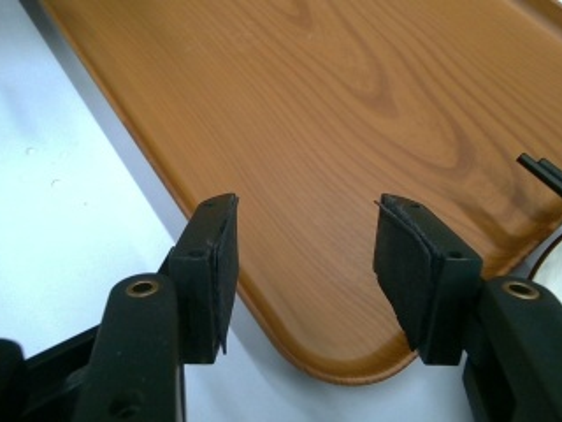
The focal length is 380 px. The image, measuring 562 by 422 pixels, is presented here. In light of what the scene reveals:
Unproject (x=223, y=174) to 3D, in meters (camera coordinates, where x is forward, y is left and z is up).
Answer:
(0.173, 0.026, 0.016)

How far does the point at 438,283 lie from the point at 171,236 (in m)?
0.114

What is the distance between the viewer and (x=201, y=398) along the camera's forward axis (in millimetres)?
134

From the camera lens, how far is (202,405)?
13.3 centimetres

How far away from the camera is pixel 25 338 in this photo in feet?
0.448

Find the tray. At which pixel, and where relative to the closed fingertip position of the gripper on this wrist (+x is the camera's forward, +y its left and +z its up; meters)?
[343,106], offset (0.085, -0.025, 0.061)

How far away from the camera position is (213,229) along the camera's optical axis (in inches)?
3.25

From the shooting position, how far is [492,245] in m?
0.170

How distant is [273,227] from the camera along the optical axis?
6.46 inches

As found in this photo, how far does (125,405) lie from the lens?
48 mm

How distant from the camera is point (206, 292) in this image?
7.3 cm

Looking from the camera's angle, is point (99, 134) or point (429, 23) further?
point (429, 23)

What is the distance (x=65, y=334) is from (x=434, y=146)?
0.598 feet

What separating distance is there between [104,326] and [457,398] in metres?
0.136

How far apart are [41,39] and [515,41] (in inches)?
10.81

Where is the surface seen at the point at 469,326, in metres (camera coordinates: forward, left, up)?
(0.075, -0.037, -0.022)

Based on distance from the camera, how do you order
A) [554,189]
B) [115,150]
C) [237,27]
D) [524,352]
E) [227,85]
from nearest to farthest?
1. [524,352]
2. [554,189]
3. [115,150]
4. [227,85]
5. [237,27]
